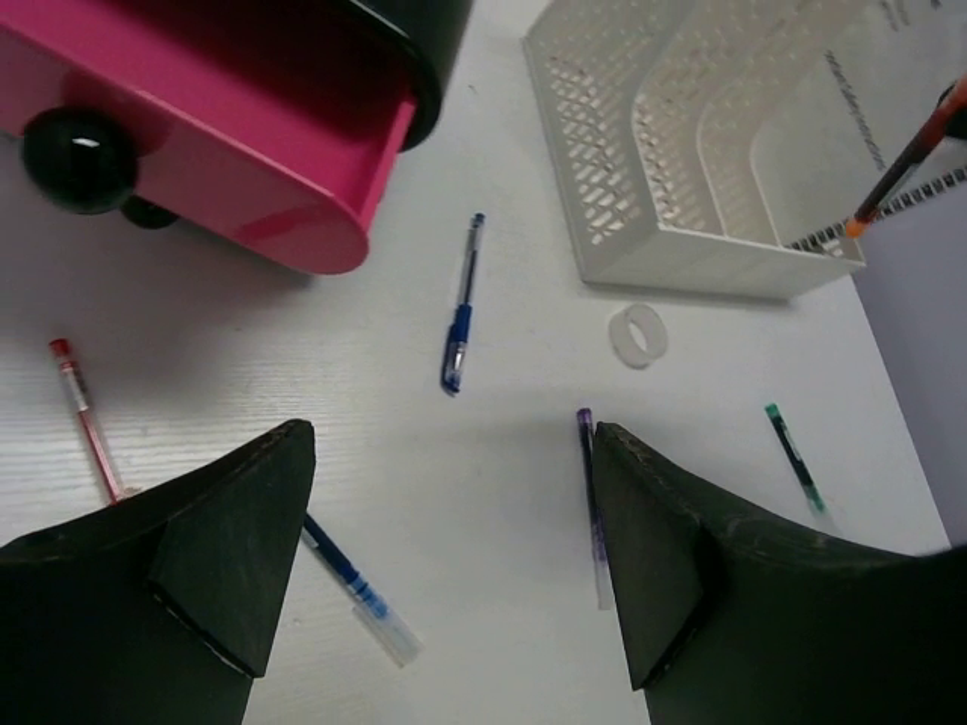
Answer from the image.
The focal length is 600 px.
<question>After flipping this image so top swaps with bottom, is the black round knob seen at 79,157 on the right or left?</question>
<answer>left</answer>
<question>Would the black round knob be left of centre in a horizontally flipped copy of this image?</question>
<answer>no</answer>
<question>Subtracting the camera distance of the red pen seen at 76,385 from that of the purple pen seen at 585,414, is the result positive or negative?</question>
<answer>positive</answer>
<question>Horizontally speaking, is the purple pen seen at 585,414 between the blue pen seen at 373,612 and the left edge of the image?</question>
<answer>no</answer>
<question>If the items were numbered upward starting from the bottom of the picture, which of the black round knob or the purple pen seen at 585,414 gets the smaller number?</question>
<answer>the purple pen</answer>
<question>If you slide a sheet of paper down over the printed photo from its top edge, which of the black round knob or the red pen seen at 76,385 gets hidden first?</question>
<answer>the black round knob</answer>
